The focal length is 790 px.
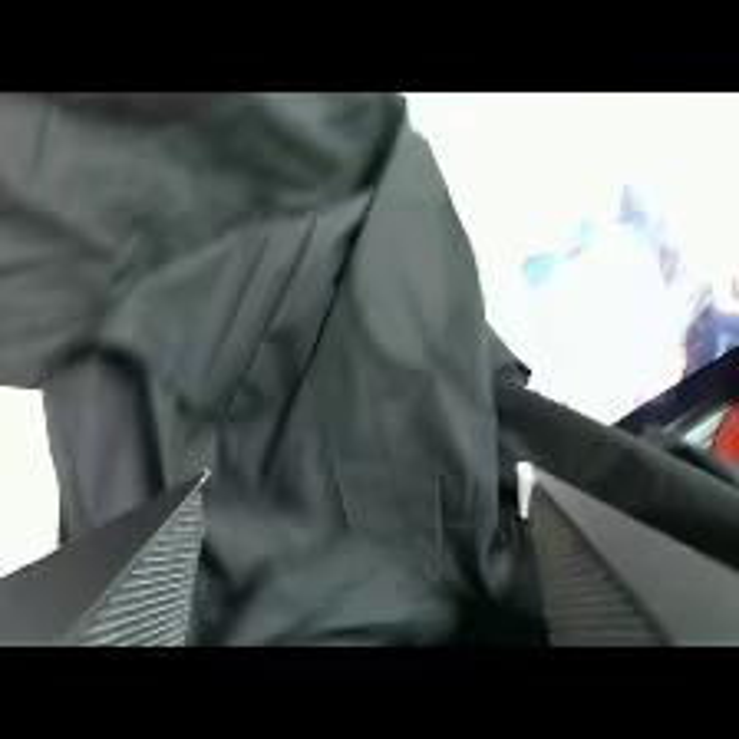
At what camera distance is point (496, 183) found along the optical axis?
2.128ft

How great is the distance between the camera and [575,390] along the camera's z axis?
2.370 ft

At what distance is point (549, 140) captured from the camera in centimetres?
68.4

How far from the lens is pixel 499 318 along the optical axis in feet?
2.17

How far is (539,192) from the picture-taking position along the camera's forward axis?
68.3cm

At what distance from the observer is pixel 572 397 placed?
72.0cm

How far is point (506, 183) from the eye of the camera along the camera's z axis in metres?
0.66
